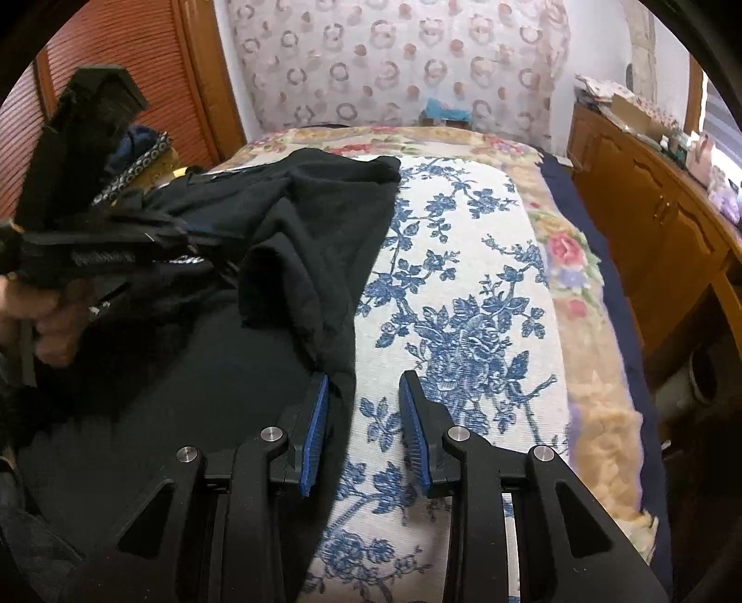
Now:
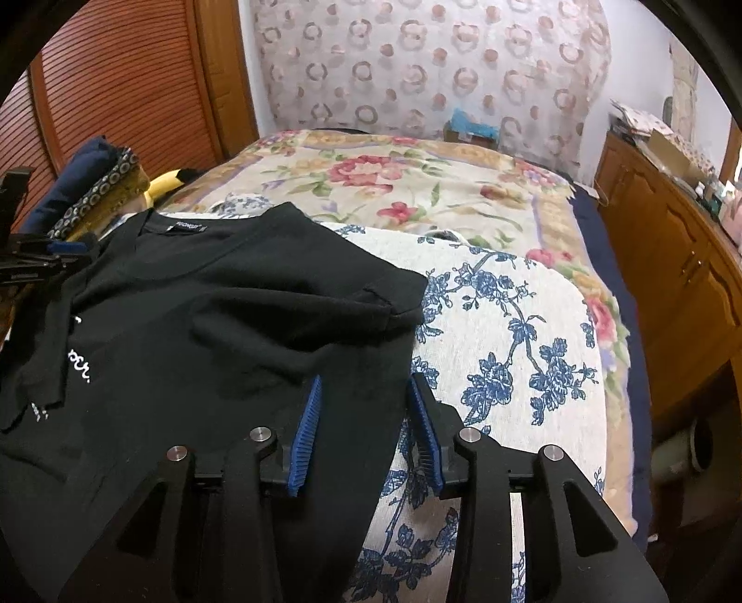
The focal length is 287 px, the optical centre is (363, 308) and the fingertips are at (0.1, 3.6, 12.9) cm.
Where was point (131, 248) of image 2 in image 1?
[182, 194]
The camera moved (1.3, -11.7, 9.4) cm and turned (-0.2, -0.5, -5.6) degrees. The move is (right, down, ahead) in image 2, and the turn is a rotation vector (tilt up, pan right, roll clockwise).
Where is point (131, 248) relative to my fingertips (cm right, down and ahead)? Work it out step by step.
Same point in image 1: (182, 194)
Lens distortion: too large to triangulate
Depth: about 21.3 cm
Right of the camera: about -23.4 cm
Down from the camera: about -6.1 cm
Offset = (right, down, depth) - fingertips = (-23.4, -6.1, 21.3) - (0.1, 3.6, 12.9) = (-23.5, -9.7, 8.4) cm
Between the fingers? no
